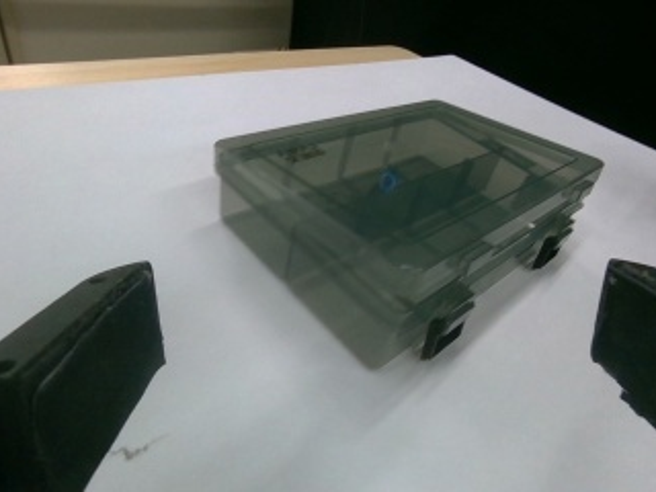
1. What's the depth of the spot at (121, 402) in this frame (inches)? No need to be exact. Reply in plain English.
3 in from the camera.
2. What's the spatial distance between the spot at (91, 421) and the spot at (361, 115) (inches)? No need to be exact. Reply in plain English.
Looks like 10 in.
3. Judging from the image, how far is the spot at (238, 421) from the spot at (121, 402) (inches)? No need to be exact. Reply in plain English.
Approximately 4 in.
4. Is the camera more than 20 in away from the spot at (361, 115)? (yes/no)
No.
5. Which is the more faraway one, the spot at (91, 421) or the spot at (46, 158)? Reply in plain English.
The spot at (46, 158) is the more distant one.
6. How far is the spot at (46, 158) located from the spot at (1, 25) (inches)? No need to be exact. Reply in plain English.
roughly 50 in
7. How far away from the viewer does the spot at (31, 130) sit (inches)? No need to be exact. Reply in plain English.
Roughly 11 in from the viewpoint.
